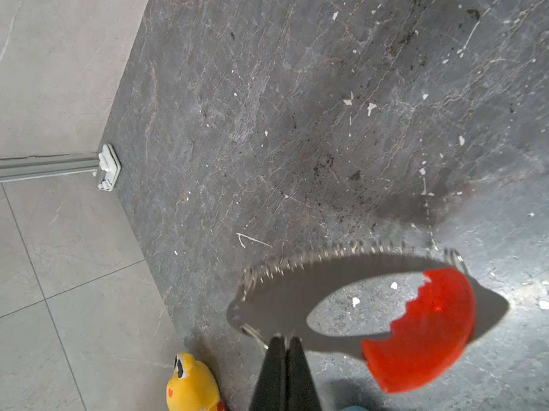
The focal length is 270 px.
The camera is 260 mm above the countertop.
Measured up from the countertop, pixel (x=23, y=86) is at 131 mm.
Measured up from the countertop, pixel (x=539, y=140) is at 0 mm.
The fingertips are 198 mm off the countertop.
